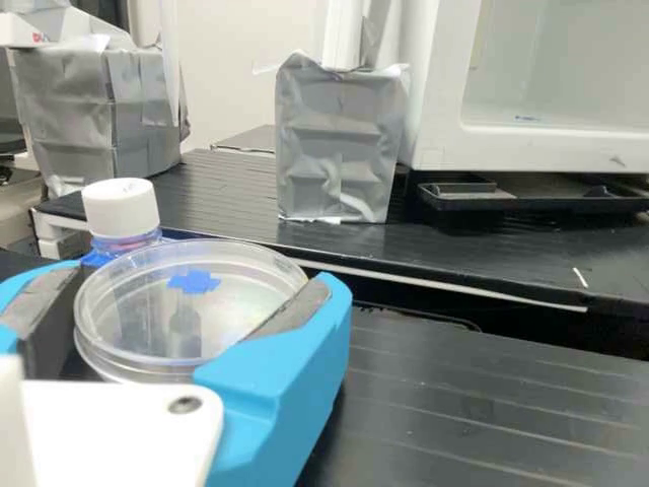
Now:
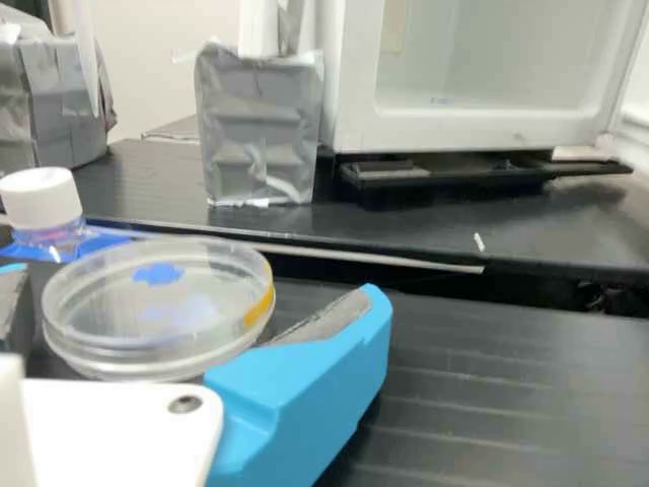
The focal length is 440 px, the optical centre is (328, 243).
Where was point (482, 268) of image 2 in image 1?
[585, 309]
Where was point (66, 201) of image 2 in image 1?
[145, 211]
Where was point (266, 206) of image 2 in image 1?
[337, 224]
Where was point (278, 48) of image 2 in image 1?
[359, 60]
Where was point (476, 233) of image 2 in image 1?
[574, 268]
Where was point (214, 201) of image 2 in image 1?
[285, 216]
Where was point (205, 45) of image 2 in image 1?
[290, 57]
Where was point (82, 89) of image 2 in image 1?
[163, 99]
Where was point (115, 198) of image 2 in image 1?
[184, 209]
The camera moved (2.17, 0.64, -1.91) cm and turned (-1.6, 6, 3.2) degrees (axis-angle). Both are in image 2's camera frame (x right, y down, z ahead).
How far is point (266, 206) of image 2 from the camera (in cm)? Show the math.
In image 1: (337, 224)
Lens distortion: small
Without the rotation = (337, 224) rotated by (1.6, -6, -3.2) degrees = (289, 212)
Parallax in x = 289 - 266 = 23 px
Pixels from centre = 289 - 328 = -39 px
Depth = (focal length * move right - pixels from centre * move ahead) / parallax = (440 * 2.17 - (-39) * (-1.91)) / 23 = (954.8 - 74.49) / 23 = 880.31 / 23 = 38.3 cm
